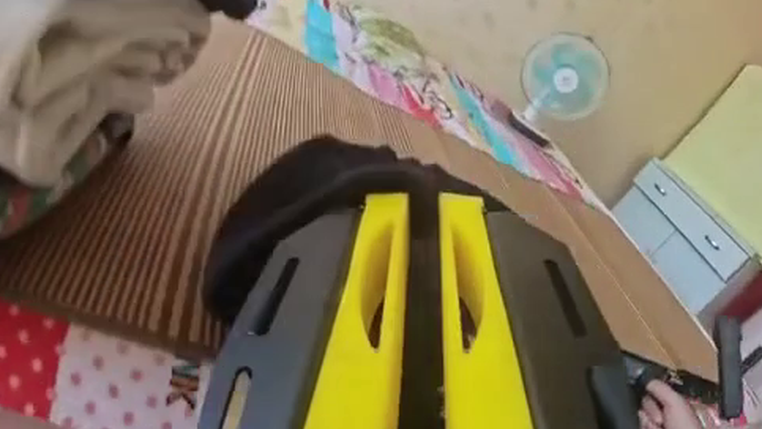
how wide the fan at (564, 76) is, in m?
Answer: Roughly 0.377 meters.
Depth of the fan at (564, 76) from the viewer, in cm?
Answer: Roughly 182.9 centimeters.
